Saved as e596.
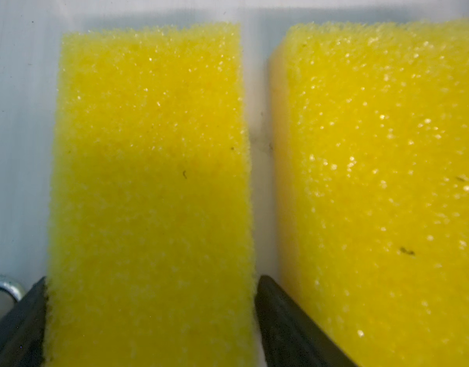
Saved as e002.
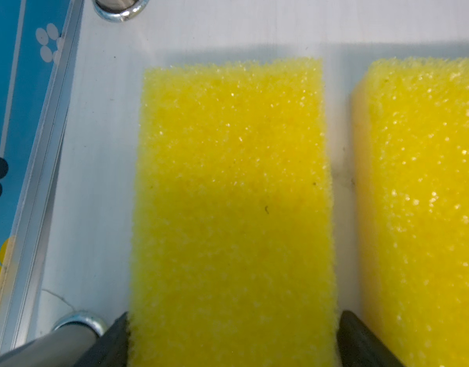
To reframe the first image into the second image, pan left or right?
Left
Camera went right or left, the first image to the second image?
Left
